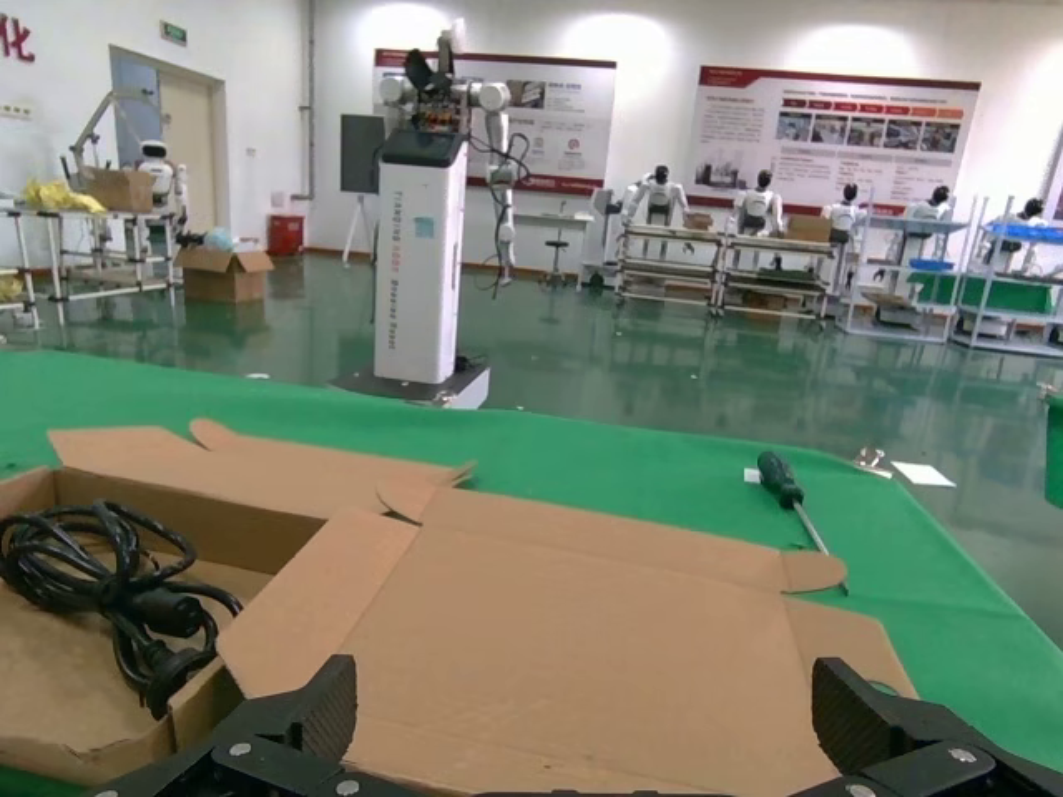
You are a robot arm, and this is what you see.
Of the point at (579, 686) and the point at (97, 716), the point at (97, 716) is lower.
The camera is 11 inches above the table.
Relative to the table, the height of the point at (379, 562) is 2 inches.
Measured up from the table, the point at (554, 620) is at 2 inches.
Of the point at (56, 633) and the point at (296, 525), the point at (56, 633) is lower.
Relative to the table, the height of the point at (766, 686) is 2 inches.
